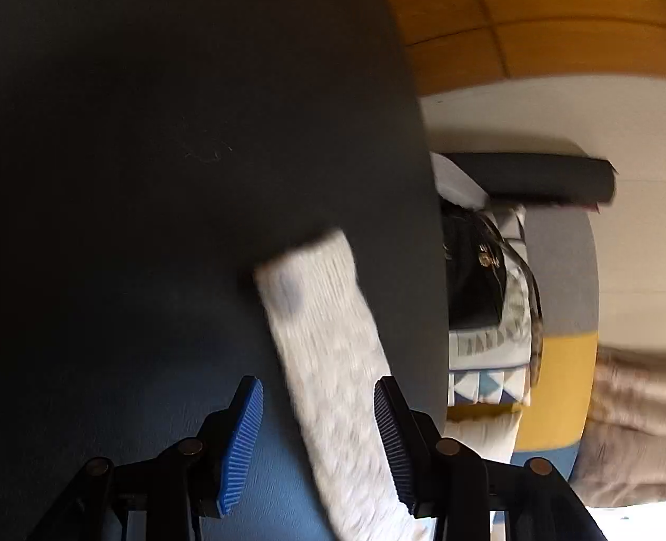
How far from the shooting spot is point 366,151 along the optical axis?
289 millimetres

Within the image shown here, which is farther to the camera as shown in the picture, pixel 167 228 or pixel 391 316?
pixel 391 316

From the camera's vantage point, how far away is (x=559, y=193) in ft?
2.573

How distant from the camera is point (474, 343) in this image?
0.748m

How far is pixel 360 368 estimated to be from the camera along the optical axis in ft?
0.793

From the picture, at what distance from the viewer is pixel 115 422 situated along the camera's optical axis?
10.2 cm

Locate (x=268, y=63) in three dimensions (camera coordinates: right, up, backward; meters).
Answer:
(-0.044, 0.151, -0.195)

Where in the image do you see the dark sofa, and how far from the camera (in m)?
[111, 188], 0.113 m

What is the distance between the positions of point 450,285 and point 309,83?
558 millimetres

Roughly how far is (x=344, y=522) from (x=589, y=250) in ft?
3.242

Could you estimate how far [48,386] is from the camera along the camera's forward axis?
3.21 inches

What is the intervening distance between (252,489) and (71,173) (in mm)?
190

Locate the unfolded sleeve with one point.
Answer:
[327, 367]

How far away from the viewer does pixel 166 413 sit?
12.3 centimetres

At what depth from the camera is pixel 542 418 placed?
772 mm

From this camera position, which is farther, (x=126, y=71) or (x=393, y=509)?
(x=393, y=509)

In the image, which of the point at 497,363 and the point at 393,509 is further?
the point at 497,363

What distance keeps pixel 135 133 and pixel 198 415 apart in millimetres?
141

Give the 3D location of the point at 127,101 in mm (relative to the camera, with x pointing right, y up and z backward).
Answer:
(-97, 85, -117)
